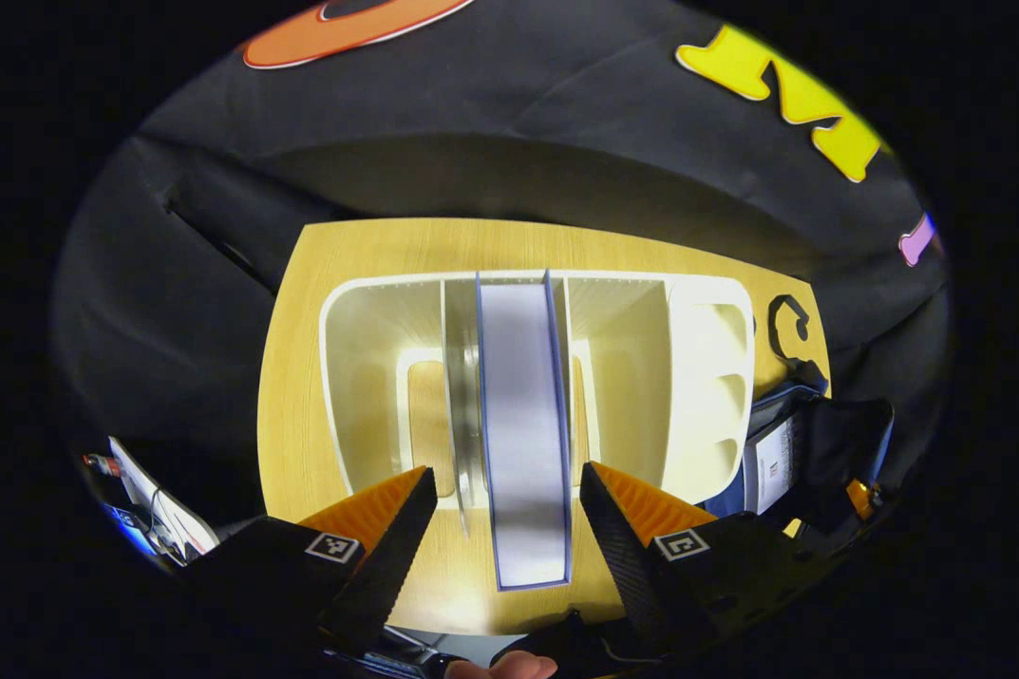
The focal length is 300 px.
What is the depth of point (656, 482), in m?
0.197
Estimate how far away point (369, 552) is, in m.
0.062
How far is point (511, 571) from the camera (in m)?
0.098
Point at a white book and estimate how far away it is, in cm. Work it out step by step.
Position in the image: (517, 324)
Edge pixels: (483, 435), (564, 430)
Size in pixels = sqrt((564 - 483)**2 + (435 - 430)**2) = 81 px
True size ~ 3.2 cm
Depth = focal length * true size / size in pixels = 300 * 3.2 / 81 = 11.9 cm
